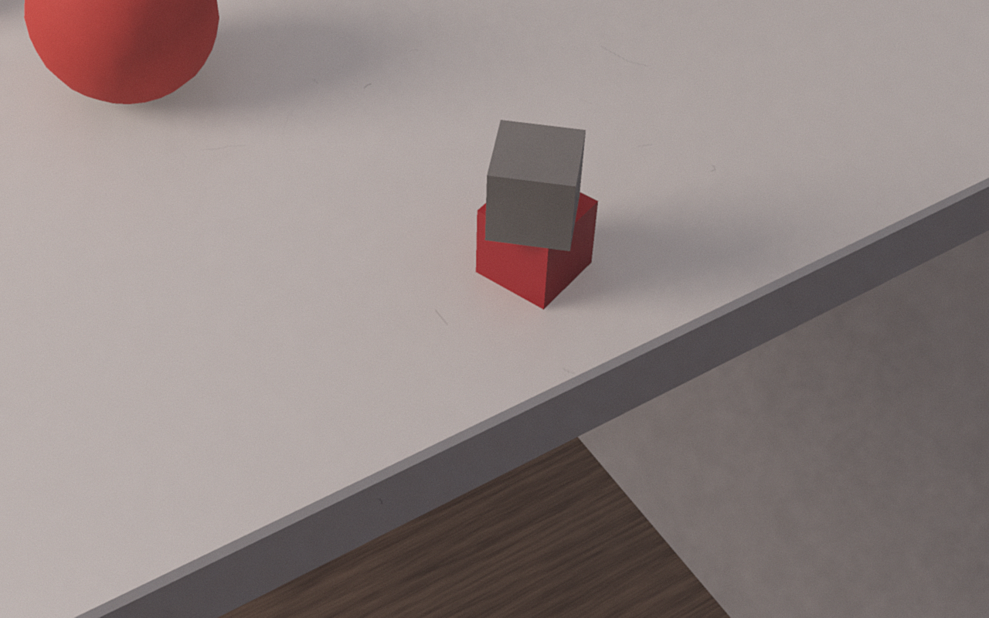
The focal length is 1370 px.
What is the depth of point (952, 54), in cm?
52.1
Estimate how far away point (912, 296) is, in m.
0.87
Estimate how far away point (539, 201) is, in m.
0.39
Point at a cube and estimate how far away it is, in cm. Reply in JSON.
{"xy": [534, 185], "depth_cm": 38.7}
